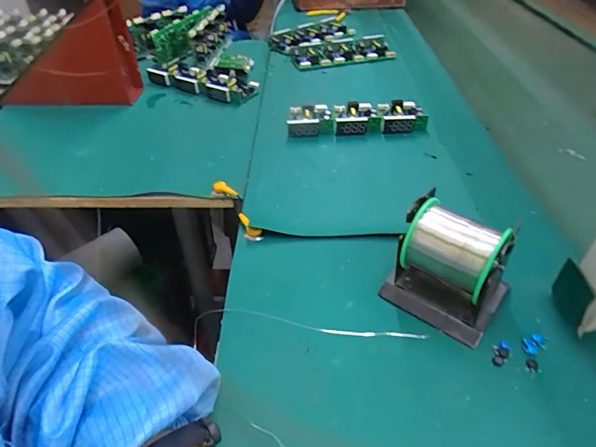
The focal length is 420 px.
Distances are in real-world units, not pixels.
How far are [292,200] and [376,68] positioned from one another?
33.4 centimetres

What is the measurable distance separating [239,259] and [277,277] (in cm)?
4.9

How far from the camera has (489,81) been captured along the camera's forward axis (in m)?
0.705

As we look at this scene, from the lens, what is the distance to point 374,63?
762 millimetres

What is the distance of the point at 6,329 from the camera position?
0.244 metres

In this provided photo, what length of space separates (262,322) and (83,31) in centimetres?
56.3

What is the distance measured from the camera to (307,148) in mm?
592

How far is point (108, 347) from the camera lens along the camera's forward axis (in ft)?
0.894

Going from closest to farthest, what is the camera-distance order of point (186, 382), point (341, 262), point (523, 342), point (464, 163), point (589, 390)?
point (186, 382), point (589, 390), point (523, 342), point (341, 262), point (464, 163)

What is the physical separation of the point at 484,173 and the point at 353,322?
10.63 inches

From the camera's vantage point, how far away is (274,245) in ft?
1.434

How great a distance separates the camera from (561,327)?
33.1cm

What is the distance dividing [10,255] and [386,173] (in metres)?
0.429

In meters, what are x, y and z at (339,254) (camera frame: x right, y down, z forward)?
(0.042, 0.031, 0.418)

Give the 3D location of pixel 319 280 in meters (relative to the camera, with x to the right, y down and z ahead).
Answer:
(0.020, 0.054, 0.395)

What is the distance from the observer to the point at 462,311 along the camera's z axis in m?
0.351

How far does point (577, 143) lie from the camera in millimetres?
539

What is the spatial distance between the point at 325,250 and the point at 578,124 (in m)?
0.411

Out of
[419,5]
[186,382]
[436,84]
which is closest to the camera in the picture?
[186,382]

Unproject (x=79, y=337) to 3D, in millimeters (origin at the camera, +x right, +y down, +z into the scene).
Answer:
(-159, 84, 310)

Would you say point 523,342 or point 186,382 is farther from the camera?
point 523,342

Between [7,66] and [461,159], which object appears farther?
[7,66]

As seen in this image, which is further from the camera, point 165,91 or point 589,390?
point 165,91
